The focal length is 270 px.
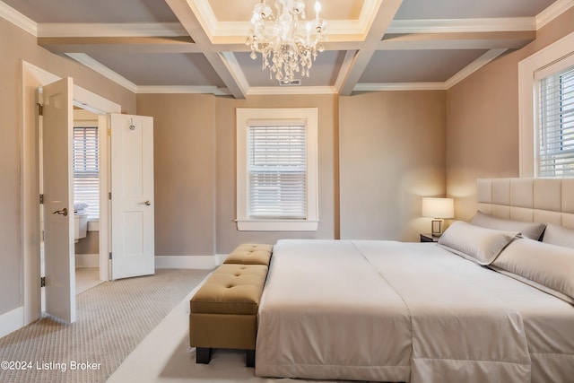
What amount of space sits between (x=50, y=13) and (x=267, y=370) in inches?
130

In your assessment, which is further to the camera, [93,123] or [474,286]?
[93,123]

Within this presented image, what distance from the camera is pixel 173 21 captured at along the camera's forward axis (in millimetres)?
2438

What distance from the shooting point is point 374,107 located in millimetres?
4078

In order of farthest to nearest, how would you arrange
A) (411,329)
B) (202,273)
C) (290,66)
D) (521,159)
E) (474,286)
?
(202,273)
(521,159)
(290,66)
(474,286)
(411,329)

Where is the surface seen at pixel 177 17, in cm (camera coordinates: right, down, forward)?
(-89, -140, 221)

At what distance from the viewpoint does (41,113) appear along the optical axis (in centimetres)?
255

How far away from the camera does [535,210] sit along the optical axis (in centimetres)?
235

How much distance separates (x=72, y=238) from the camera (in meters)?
2.42

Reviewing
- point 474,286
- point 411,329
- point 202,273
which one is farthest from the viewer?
point 202,273

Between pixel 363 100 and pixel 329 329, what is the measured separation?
11.3 ft

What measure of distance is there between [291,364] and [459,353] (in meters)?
0.91

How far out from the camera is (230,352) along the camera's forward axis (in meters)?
1.91

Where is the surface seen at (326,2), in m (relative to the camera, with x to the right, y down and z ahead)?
(0.33, -1.58, 2.29)

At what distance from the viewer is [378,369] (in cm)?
150

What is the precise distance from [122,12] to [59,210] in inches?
70.7

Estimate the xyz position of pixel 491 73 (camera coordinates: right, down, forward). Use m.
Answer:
(2.29, -1.33, 3.07)

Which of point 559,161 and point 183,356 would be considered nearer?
point 183,356

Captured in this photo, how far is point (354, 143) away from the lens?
13.4 ft

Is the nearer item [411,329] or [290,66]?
[411,329]

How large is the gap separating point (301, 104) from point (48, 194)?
322cm

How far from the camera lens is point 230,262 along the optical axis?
98.7 inches

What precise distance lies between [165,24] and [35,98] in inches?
54.6
